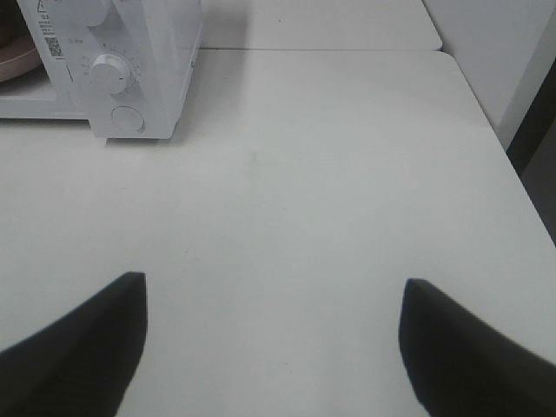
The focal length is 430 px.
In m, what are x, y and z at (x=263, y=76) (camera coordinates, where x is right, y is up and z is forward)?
(-0.021, 0.172, 0.646)

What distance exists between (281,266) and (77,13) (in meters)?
0.299

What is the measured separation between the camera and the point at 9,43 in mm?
592

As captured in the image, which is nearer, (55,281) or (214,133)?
(55,281)

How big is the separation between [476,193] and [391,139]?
121mm

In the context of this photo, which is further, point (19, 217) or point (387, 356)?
point (19, 217)

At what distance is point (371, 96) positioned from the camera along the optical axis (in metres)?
0.609

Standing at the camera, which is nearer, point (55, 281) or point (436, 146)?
point (55, 281)

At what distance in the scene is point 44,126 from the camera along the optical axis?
56.7cm

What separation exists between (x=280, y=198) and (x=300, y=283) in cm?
11.0

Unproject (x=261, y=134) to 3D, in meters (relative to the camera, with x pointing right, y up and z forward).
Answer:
(-0.021, 0.075, 0.555)

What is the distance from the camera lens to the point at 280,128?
22.16 inches

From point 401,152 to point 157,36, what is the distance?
12.08 inches

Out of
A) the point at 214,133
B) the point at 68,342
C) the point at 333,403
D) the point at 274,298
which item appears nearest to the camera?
the point at 68,342

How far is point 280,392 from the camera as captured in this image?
337 millimetres

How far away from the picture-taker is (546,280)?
0.402 m

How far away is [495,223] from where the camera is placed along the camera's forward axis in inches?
17.68

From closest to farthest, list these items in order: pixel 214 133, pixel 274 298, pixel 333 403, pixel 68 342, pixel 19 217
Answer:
pixel 68 342 < pixel 333 403 < pixel 274 298 < pixel 19 217 < pixel 214 133

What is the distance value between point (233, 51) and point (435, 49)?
322 mm

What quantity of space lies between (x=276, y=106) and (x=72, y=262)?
32.2cm

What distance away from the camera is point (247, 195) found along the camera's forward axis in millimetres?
481

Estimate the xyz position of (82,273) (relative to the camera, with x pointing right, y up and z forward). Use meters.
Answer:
(-0.186, -0.077, 0.416)

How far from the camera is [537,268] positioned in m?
0.410
